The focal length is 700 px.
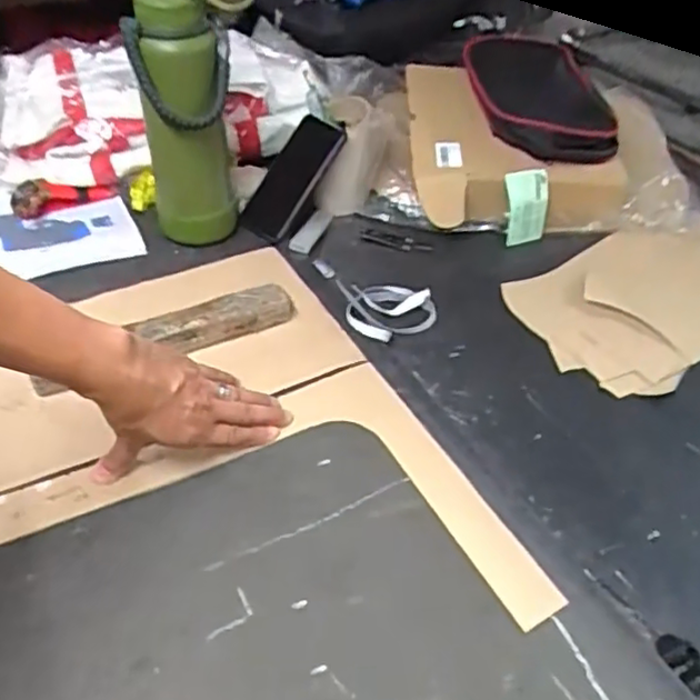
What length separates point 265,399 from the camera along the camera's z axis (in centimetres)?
64.6

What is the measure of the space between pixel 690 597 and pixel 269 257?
1.819 feet

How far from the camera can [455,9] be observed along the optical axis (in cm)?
125.8

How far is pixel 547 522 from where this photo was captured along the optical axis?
0.59 meters

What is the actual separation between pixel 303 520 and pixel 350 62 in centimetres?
74.4

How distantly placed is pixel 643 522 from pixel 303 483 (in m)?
0.29

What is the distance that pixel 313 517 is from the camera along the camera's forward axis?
0.57 metres

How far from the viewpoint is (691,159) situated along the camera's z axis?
43.60 inches

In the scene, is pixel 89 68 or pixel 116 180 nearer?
pixel 116 180

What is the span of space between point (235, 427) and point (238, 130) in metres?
0.55

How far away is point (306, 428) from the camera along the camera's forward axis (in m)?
0.65

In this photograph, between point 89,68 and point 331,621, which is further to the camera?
point 89,68

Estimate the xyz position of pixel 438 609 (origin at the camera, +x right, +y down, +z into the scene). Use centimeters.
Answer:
(6.4, 18.8, 50.9)

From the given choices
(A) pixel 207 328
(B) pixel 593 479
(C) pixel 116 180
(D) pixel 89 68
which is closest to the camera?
(B) pixel 593 479

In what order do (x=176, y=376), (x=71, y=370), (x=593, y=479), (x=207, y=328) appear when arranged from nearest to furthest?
1. (x=71, y=370)
2. (x=176, y=376)
3. (x=593, y=479)
4. (x=207, y=328)

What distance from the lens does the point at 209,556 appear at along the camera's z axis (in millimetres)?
544

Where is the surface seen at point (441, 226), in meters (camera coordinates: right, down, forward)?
(0.119, -0.161, 0.918)

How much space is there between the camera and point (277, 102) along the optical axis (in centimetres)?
106.1

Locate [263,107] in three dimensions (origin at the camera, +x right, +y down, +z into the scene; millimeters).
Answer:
(-122, -345, 1001)

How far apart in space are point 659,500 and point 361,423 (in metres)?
0.27

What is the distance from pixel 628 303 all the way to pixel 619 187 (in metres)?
0.24

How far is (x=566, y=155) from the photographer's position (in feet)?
3.04
